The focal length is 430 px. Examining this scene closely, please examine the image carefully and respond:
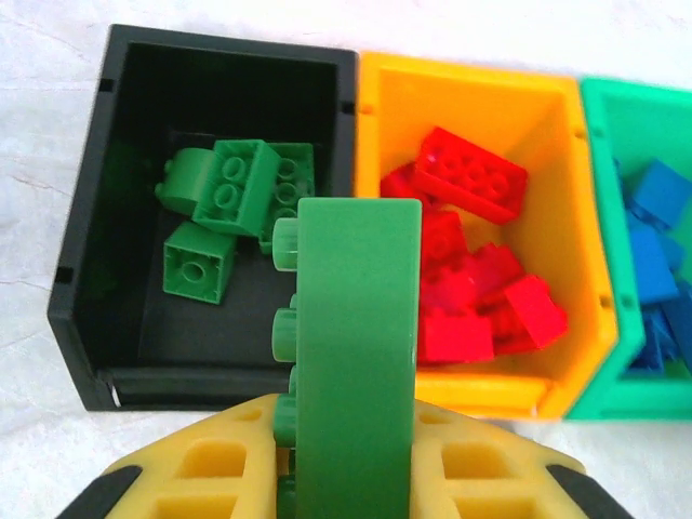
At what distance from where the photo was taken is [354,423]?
6.3 cm

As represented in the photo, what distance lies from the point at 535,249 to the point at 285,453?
20.8 cm

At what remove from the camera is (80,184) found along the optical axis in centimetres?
17.9

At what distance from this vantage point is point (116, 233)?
200mm

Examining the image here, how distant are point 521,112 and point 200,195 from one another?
0.182 m

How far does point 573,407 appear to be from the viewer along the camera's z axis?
0.217 m

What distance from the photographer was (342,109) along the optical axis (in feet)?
0.675

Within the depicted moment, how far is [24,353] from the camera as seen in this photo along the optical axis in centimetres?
23.0

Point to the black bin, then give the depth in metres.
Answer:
(87, 249), 0.175 metres

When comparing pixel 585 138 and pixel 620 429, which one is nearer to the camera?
pixel 585 138

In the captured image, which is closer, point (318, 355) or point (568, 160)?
point (318, 355)

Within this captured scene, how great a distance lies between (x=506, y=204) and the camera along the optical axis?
0.247m

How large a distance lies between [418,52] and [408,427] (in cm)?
31.3

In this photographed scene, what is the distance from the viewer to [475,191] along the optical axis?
247mm

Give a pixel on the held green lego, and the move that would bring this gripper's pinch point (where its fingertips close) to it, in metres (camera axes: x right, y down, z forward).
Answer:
(357, 357), offset (0.002, -0.021, -0.030)

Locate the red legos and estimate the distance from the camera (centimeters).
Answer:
[470,173], 24.7 centimeters

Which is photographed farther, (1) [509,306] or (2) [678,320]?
(2) [678,320]

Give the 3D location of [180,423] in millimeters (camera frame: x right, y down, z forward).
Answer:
(-87, 89, 231)

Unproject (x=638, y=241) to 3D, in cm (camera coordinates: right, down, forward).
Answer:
(16.1, -1.0, 22.7)

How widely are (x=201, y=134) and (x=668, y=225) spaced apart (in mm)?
301

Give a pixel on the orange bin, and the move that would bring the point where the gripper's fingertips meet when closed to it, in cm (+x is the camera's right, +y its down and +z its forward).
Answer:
(562, 161), offset (11.7, -8.8, 12.9)
